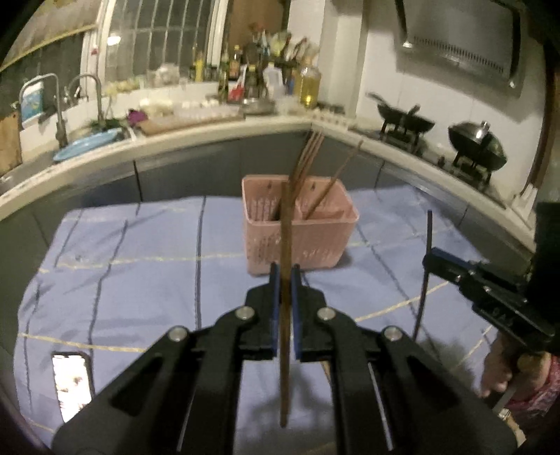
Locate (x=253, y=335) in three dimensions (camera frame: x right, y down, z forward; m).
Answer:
(-0.011, 0.041, 0.070)

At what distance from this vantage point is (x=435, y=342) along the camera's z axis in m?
0.242

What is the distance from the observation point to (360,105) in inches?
47.25

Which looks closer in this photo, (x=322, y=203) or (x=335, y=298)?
(x=335, y=298)

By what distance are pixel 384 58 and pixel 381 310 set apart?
137.7cm

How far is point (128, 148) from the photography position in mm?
453

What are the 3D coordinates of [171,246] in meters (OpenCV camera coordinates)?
(-0.194, 0.044, 0.335)

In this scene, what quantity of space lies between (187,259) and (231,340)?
29.5cm

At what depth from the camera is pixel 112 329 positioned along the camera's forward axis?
19.0cm

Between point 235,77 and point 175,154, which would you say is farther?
point 235,77

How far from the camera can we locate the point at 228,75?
101.2cm

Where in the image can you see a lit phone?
[72, 383]

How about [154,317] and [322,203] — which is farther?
[322,203]

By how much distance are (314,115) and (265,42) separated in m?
0.519

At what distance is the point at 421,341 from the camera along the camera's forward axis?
247mm

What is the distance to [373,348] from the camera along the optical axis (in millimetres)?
62

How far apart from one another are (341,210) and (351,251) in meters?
0.101

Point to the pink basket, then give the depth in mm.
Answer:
(326,242), 311 mm

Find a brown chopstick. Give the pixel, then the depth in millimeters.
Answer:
[285,280], 109 millimeters

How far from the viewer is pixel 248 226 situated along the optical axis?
26.5 centimetres
